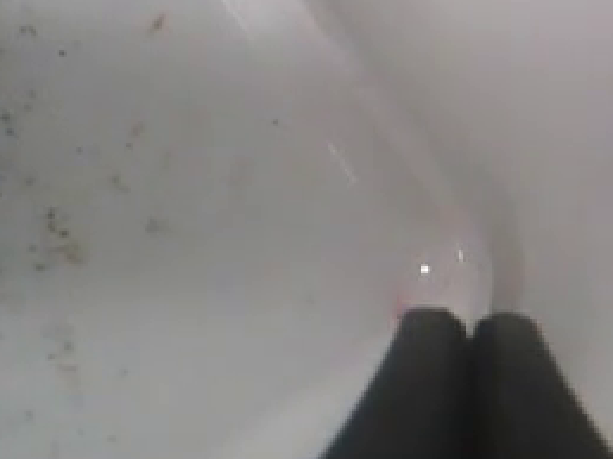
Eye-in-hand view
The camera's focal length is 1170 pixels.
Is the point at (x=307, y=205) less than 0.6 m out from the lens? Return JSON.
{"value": true}
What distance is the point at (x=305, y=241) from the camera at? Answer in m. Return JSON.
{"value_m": 0.261}
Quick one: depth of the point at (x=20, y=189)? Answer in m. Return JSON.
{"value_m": 0.268}
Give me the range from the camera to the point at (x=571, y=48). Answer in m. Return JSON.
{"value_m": 0.268}
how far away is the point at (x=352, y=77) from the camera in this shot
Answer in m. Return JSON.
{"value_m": 0.263}
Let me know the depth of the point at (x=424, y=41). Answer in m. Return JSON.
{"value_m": 0.270}
